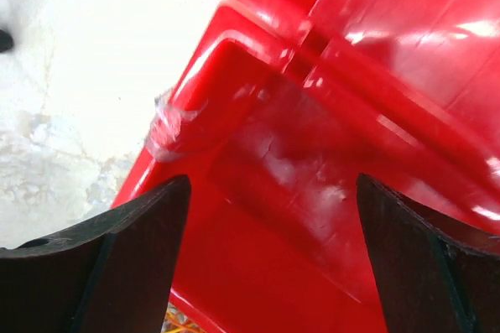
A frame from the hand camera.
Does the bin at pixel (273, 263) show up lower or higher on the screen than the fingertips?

In the shot, the bin at pixel (273, 263) appears lower than the fingertips.

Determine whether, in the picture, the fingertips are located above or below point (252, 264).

In the picture, the fingertips are above point (252, 264).

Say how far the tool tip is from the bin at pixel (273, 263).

My estimate: 6.8 cm.

